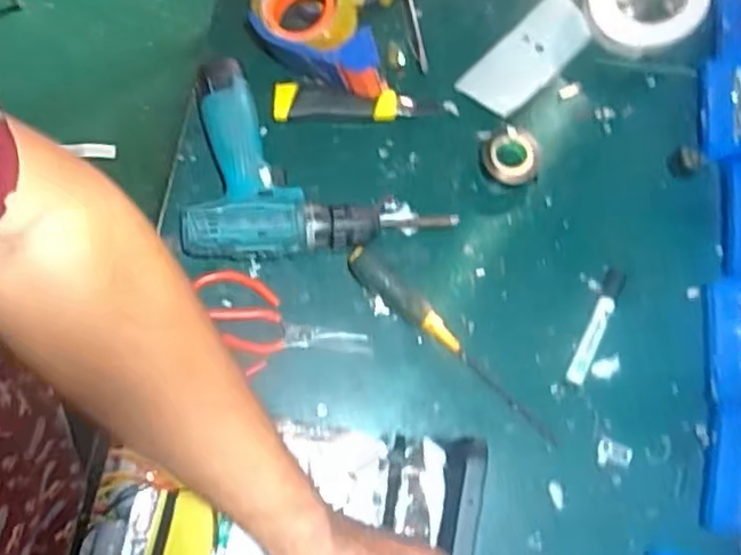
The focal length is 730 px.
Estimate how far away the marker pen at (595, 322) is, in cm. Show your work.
Edge pixels: (618, 268), (573, 385)
Actual span across the view: about 12.1 cm
Span in the image = sqrt((618 - 573)^2 + (385 - 268)^2) = 125 px
Depth = focal length * actual span / span in the image = 730 * 12.1 / 125 = 70.7 cm
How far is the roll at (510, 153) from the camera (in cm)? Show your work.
Edge pixels: (510, 126), (510, 188)
Actual span across the view: about 6.3 cm
Span in the image = 188 - 126 = 62 px
Depth = focal length * actual span / span in the image = 730 * 6.3 / 62 = 74.2 cm
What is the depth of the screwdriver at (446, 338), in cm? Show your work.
Edge pixels: (346, 258), (552, 434)
Actual span across the view: about 25.8 cm
Span in the image = sqrt((552 - 346)^2 + (434 - 258)^2) = 271 px
Depth = focal length * actual span / span in the image = 730 * 25.8 / 271 = 69.5 cm
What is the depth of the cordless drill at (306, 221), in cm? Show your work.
Edge pixels: (213, 61), (449, 227)
Actual span across the view: about 28.5 cm
Span in the image = sqrt((449 - 213)^2 + (227 - 61)^2) = 289 px
Depth = focal length * actual span / span in the image = 730 * 28.5 / 289 = 72.0 cm
